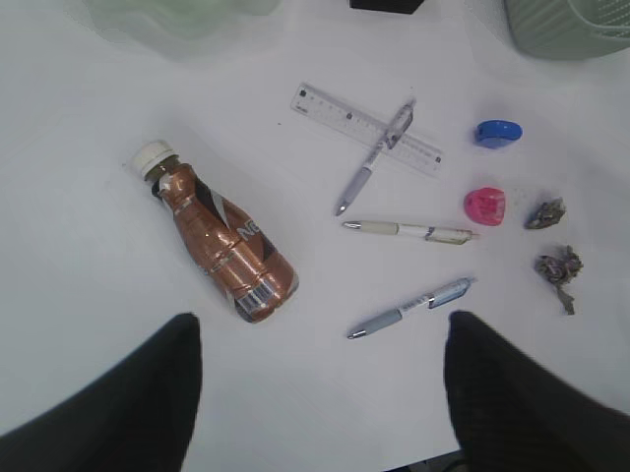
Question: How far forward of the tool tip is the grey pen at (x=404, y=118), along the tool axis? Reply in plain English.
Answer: Close to 39.1 centimeters.

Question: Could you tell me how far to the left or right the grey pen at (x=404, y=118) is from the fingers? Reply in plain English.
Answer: From here, 8.4 centimeters to the right.

